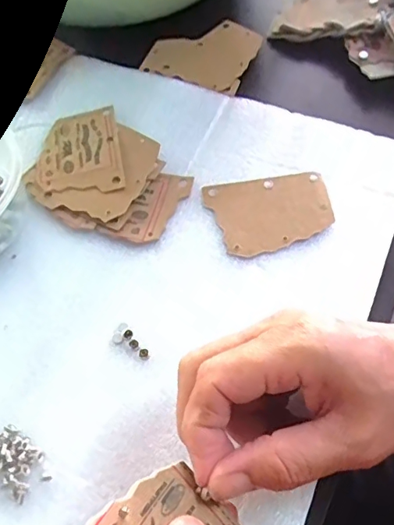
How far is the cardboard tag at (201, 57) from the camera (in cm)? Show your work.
Edges: (155, 42), (247, 68)
True size ≈ 7.6 cm
Size in the image = sqrt((247 - 155)^2 + (68 - 42)^2) = 96 px
Focal length ≈ 490 px
Distance = focal length * true size / size in the image = 490 * 7.6 / 96 = 38.8 cm
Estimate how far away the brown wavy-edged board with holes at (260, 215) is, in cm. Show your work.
Edges: (215, 222), (331, 206)
True size ≈ 7.4 cm
Size in the image = sqrt((331 - 215)^2 + (222 - 206)^2) = 117 px
Distance = focal length * true size / size in the image = 490 * 7.4 / 117 = 31.0 cm
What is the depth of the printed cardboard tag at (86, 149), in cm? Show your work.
Edges: (35, 168), (123, 168)
True size ≈ 5.9 cm
Size in the image = 123 - 35 = 88 px
Distance = focal length * true size / size in the image = 490 * 5.9 / 88 = 32.9 cm
